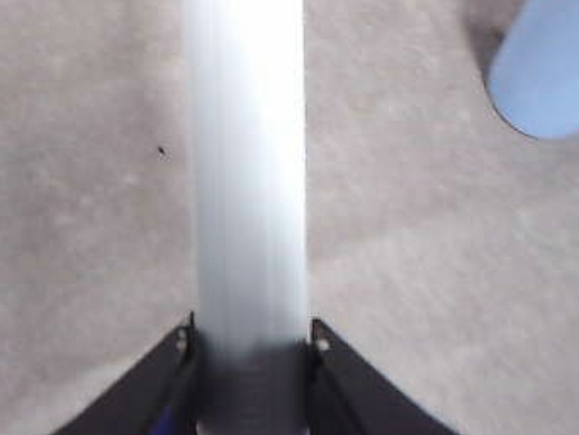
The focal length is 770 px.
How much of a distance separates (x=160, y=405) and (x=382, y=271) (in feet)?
0.863

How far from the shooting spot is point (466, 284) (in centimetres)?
36.4

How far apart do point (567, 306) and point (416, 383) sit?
0.280ft

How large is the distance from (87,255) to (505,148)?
212mm

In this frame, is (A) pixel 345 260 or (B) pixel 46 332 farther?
(A) pixel 345 260

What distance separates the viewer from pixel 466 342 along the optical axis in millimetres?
354

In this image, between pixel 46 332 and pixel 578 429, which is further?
pixel 578 429

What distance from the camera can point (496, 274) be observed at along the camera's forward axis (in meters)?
0.369

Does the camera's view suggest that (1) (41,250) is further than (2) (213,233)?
Yes

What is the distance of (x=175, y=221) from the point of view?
0.343 metres

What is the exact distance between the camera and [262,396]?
11.8cm

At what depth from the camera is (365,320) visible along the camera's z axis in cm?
34.7

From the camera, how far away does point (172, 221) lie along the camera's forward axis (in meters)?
0.343

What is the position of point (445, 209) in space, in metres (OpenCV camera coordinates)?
(0.075, -0.004, 0.375)

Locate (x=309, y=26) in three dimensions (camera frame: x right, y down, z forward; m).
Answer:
(0.011, -0.099, 0.395)

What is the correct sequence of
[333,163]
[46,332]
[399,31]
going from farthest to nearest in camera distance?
[399,31] > [333,163] > [46,332]

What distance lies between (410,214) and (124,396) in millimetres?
281

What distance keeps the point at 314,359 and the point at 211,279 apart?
2.0 centimetres

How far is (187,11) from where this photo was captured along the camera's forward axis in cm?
11.0

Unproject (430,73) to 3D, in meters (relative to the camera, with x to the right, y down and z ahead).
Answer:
(0.073, -0.074, 0.401)

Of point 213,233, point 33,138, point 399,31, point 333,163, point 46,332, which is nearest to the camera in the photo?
point 213,233

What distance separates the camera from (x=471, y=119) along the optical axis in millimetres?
396

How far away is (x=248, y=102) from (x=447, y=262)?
0.889ft
